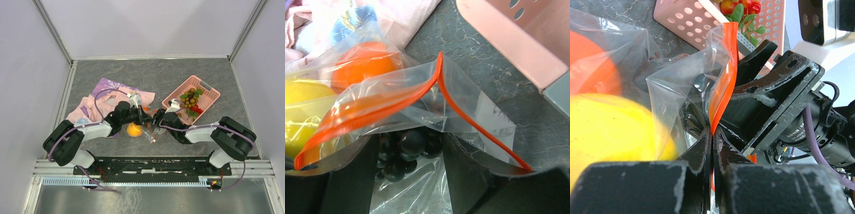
| TCP lateral offset to the yellow fruit located at (x=289, y=112) | 9 centimeters to the left |
| the orange-red zip strip located at (x=368, y=112) vs the orange located at (x=363, y=62) gripper proximity | the orange-red zip strip |
